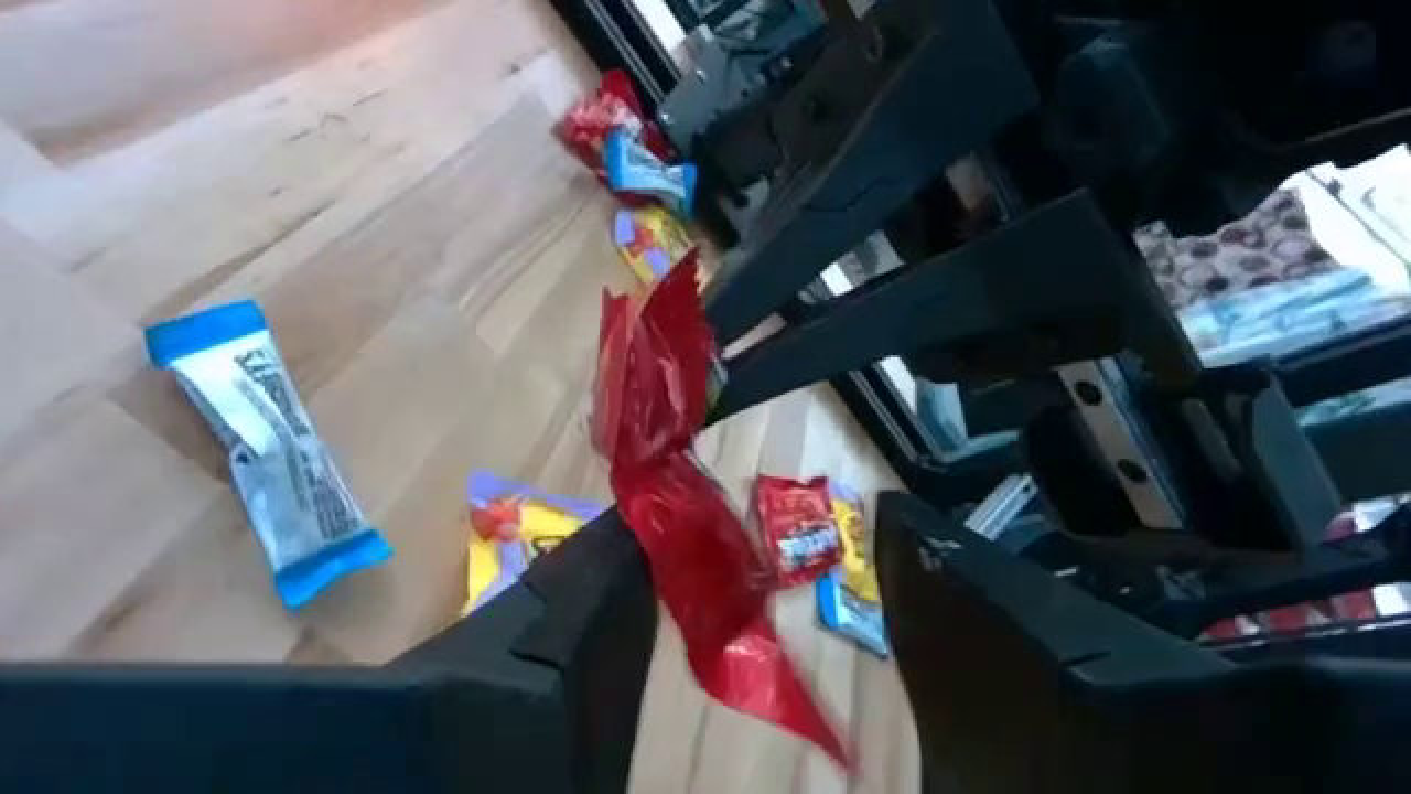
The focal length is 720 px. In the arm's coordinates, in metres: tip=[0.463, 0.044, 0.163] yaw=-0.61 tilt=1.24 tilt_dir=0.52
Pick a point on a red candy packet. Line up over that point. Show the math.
Red candy packet: pixel (790, 503)
Where the gripper would land: (263, 721)
Gap right in the picture ≈ 0.259 m
Gap up in the picture ≈ 0.183 m
Picture right, in the arm's axes = (cos(yaw), sin(yaw)) = (cos(-0.61), sin(-0.61)) = (0.820, -0.573)
Picture up, in the arm's axes = (-sin(yaw), cos(yaw)) = (0.573, 0.820)
Move = gap right · picture right + gap up · picture up = 0.259 · (0.820, -0.573) + 0.183 · (0.573, 0.820) = (0.317, 0.002) m
New position = tip + move = (0.463, 0.044) + (0.317, 0.002) = (0.780, 0.046) m
Distance to move = √(0.317² + 0.002²) = 0.317 m
Lined up already (within 0.02 m)? 0.317 ≥ 0.02, so no
